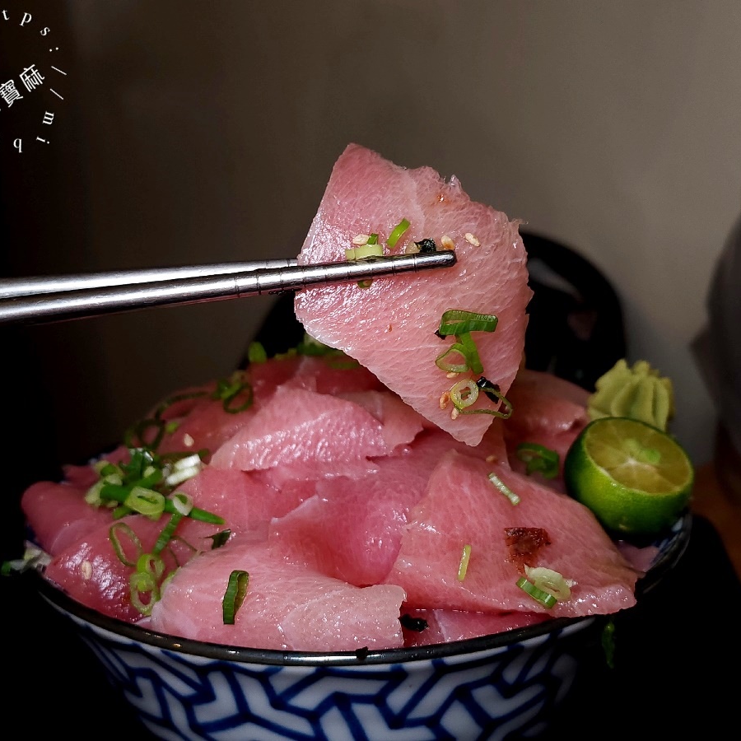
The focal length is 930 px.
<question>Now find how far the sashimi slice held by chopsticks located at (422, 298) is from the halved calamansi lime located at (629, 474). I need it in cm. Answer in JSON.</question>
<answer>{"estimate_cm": 7.2}</answer>
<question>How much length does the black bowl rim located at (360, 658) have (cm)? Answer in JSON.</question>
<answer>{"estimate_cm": 12.9}</answer>
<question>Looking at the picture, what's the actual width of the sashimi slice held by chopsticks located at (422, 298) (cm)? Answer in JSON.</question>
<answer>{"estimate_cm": 5.3}</answer>
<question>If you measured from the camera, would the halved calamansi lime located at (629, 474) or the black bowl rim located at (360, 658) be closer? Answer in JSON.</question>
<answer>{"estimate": "black bowl rim"}</answer>
